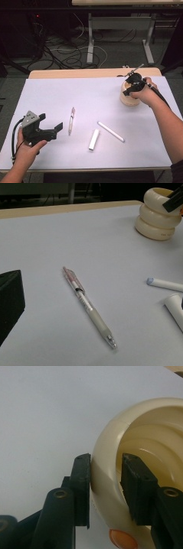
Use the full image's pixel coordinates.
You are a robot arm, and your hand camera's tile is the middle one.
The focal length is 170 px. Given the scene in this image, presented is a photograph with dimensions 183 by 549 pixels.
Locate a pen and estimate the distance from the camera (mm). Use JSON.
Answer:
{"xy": [89, 306], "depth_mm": 224}

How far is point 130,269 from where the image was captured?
31.2 centimetres

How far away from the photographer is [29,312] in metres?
0.21

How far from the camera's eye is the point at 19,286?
8.1 cm

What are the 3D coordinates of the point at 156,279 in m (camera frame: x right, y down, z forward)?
(0.111, 0.009, 0.285)

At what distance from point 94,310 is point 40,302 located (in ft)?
0.24

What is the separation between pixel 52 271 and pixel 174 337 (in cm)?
20.4

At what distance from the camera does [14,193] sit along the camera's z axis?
4.939ft

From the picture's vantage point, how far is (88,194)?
240.8 centimetres

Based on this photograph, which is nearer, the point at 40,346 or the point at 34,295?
the point at 40,346

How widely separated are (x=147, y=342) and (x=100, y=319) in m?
0.07

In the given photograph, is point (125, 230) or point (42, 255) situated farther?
point (125, 230)

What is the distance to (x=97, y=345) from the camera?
19.5 centimetres

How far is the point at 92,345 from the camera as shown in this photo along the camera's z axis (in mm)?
194

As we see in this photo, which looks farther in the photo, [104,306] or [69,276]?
[69,276]

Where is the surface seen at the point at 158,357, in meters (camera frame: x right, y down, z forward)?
(0.079, 0.099, 0.195)

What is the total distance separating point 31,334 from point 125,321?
121 millimetres

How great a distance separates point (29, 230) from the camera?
35.5cm
